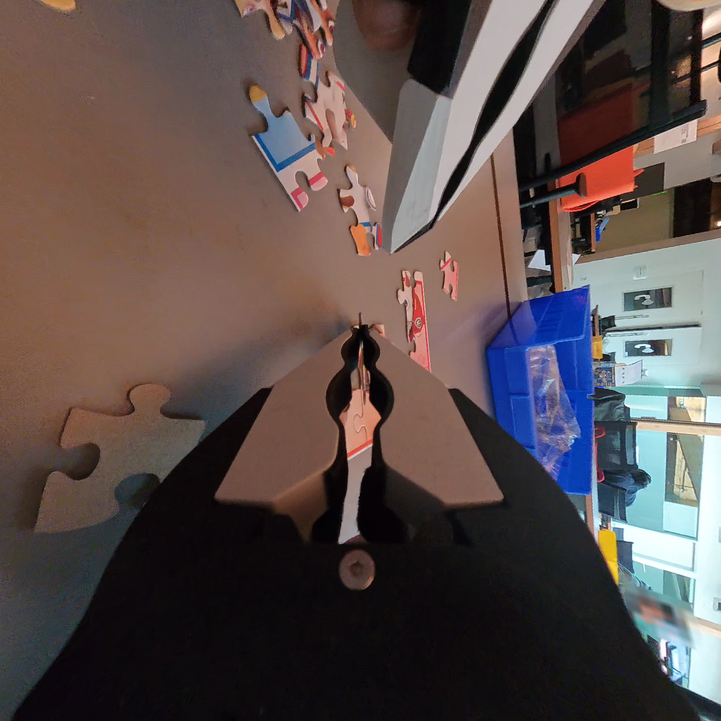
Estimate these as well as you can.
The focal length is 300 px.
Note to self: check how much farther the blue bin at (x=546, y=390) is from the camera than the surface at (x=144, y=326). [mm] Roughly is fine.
Approx. 290 millimetres
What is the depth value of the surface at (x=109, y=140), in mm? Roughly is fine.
Approx. 96 millimetres
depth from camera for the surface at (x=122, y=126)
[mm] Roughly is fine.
Approx. 99 millimetres
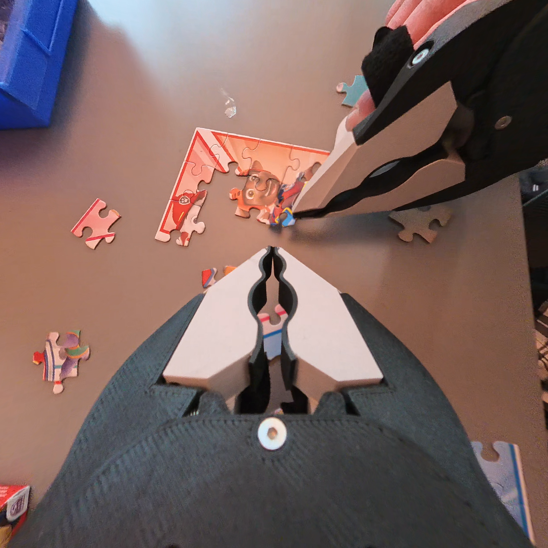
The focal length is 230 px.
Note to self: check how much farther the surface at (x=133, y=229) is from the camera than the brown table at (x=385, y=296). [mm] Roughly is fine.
Approx. 34 millimetres
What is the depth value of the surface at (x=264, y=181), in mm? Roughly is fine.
Approx. 206 millimetres
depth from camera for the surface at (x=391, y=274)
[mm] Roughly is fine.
Approx. 181 millimetres
